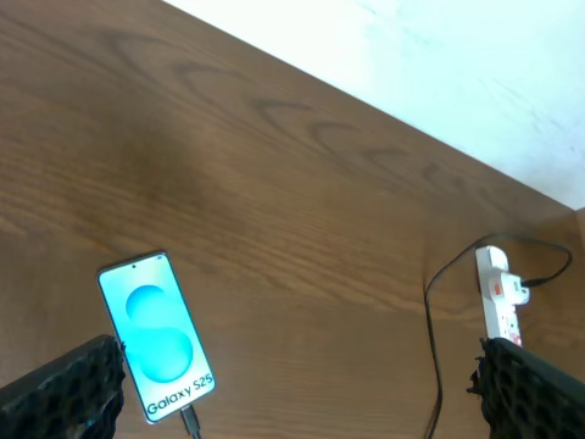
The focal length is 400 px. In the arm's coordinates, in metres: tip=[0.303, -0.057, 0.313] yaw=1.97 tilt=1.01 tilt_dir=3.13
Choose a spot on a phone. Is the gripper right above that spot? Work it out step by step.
Phone: pixel (172, 377)
Where the gripper would land: (98, 390)
Error right in the image ≈ 0.061 m
Error up in the image ≈ 0.012 m
Image right, in the arm's axes = (cos(yaw), sin(yaw)) = (cos(1.97), sin(1.97)) = (-0.389, 0.921)
Image up, in the arm's axes = (-sin(yaw), cos(yaw)) = (-0.921, -0.389)
Move = error right × image right + error up × image up = 0.061 × (-0.389, 0.921) + 0.012 × (-0.921, -0.389) = (-0.035, 0.052) m
New position = tip + move = (0.303, -0.057) + (-0.035, 0.052) = (0.268, -0.005) m
Distance to move = √((-0.035)² + 0.052²) = 0.063 m
Lined up (within 0.02 m)? 0.063 ≥ 0.02, so no
